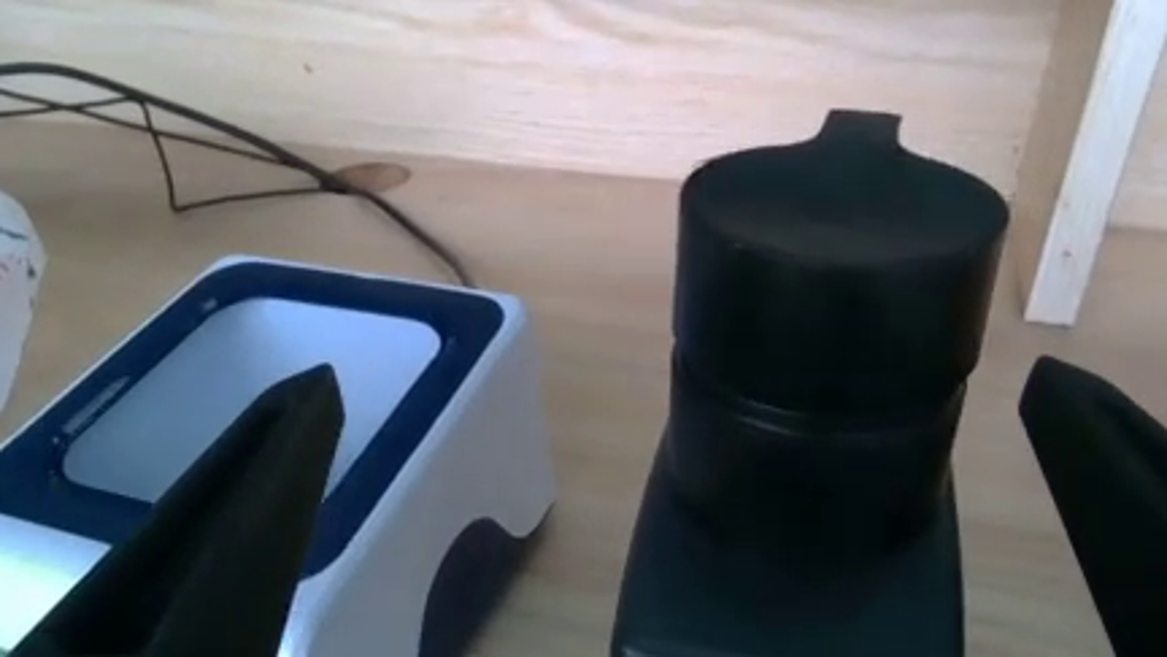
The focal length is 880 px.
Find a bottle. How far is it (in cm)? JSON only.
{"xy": [784, 647], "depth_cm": 8.2}
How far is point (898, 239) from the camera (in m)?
0.072
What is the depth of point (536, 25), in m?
0.426
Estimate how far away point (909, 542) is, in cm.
9.0
